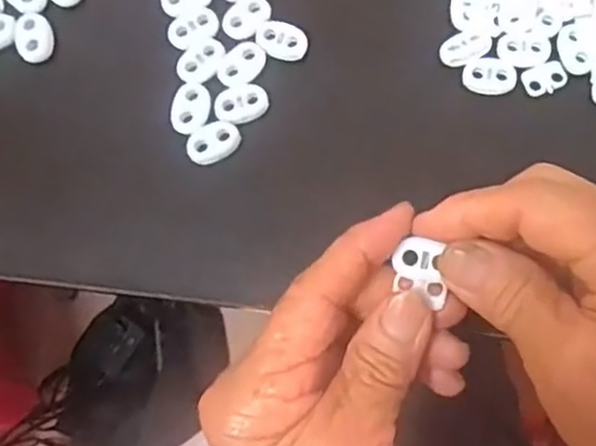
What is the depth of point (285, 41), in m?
0.291
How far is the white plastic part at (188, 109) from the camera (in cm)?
28.4
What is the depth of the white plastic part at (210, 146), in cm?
28.4
